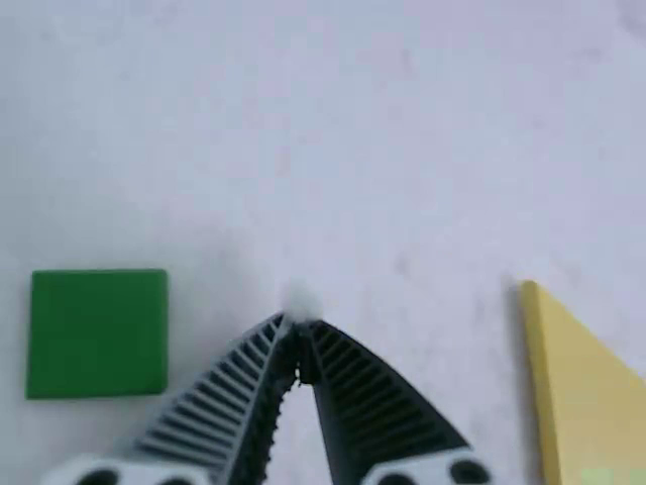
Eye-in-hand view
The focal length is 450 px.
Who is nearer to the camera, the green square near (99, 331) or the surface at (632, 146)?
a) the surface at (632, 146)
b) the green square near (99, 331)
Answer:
b)
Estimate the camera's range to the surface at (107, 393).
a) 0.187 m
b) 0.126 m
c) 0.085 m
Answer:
b)
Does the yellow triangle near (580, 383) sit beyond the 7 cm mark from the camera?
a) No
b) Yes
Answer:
b)
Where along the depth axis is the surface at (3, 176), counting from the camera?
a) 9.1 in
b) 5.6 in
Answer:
b)
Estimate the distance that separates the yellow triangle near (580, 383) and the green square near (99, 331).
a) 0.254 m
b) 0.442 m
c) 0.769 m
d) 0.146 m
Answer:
d)
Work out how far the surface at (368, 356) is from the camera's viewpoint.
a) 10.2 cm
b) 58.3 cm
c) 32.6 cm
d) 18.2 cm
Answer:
a)
